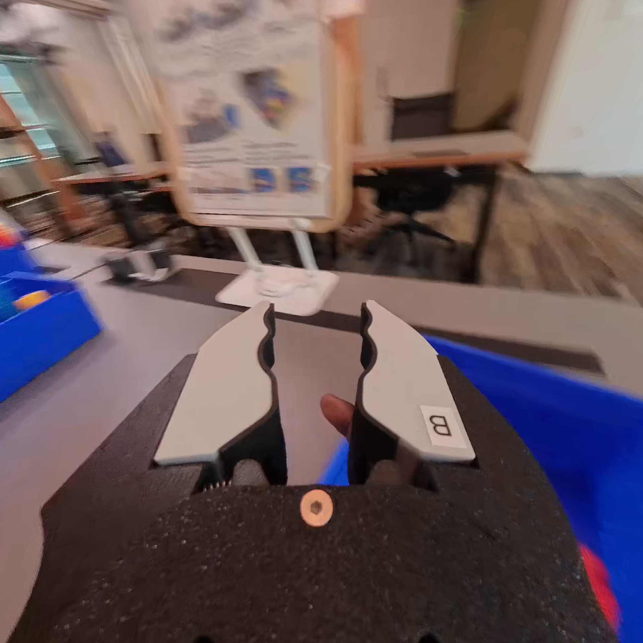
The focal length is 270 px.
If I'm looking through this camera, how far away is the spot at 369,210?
Estimated at 3.13 m.
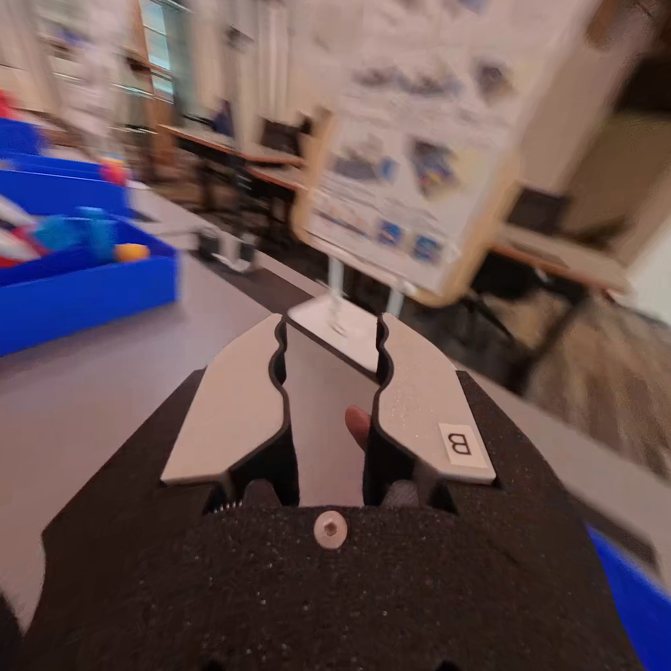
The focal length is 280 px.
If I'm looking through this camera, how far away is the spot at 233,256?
Estimated at 0.77 m.
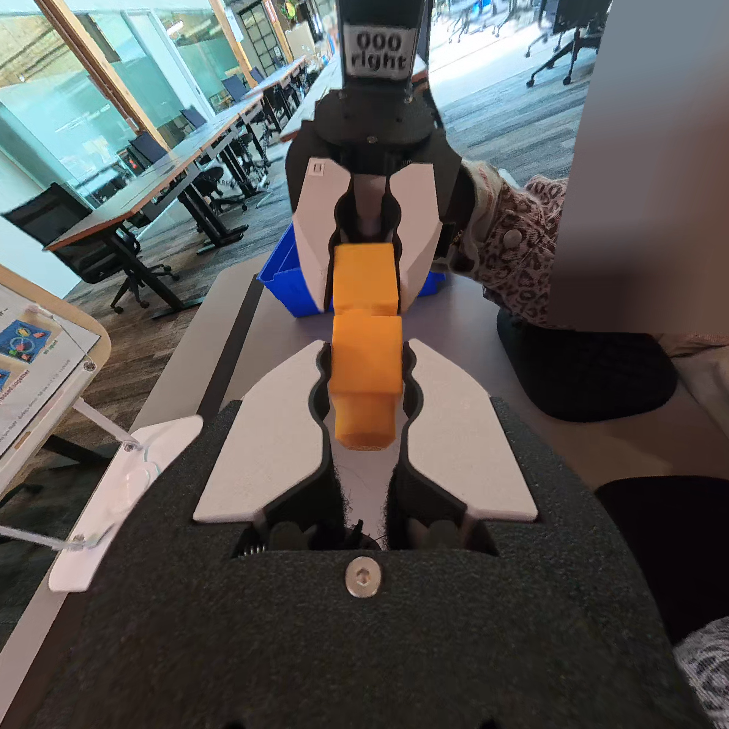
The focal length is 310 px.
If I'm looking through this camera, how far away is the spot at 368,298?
Estimated at 0.14 m.
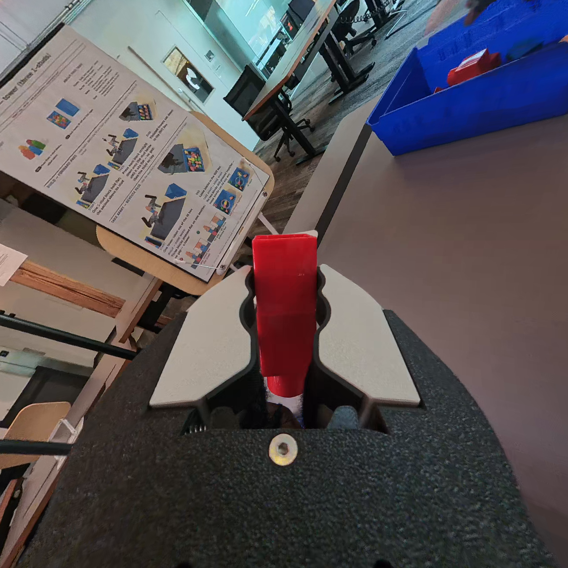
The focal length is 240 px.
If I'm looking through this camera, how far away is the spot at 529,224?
Estimated at 0.29 m.
